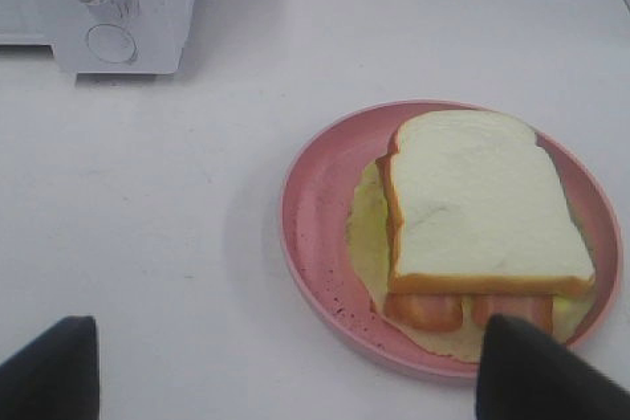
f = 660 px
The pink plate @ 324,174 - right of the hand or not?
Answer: yes
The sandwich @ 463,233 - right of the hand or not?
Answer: yes
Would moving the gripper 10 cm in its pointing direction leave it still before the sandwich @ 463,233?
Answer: yes
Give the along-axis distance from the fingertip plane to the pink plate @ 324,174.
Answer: Depth-wise, along the approach, the pink plate @ 324,174 lies in front of the fingers by 33.5 cm.
